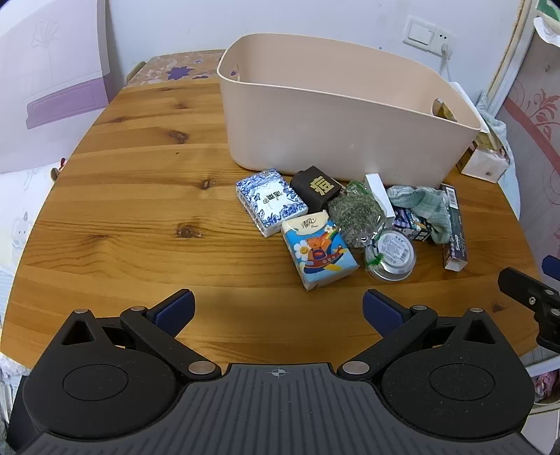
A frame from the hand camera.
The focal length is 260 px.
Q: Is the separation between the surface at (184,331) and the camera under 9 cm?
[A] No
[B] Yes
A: A
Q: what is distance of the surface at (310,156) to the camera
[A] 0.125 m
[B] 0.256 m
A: B
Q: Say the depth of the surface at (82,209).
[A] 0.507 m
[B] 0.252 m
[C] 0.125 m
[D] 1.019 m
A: B
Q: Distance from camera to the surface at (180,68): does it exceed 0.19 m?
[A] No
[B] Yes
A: B
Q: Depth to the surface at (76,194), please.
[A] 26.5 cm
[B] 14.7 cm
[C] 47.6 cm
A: A
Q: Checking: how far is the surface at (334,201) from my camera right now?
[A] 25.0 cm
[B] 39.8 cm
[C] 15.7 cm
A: A
